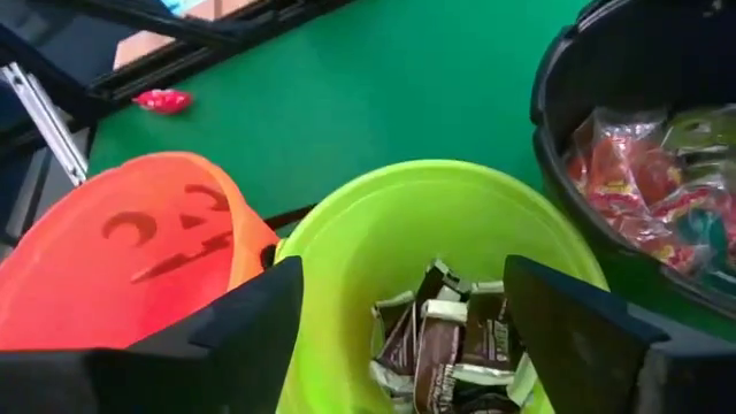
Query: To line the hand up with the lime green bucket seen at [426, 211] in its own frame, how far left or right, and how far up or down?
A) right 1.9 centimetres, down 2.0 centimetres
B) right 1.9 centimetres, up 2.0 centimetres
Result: A
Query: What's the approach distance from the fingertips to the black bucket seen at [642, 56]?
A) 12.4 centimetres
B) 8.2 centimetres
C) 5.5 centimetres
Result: A
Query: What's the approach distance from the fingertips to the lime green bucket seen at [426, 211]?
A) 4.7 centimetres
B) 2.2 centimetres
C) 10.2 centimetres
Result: C
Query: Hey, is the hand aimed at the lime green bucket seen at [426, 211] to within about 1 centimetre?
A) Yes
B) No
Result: B
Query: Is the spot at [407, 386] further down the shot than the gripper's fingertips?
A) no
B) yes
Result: B
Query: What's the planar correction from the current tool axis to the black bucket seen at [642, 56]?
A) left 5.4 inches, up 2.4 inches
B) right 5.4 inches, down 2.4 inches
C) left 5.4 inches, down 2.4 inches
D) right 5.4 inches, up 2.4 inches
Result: D
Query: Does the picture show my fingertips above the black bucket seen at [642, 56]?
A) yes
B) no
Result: B
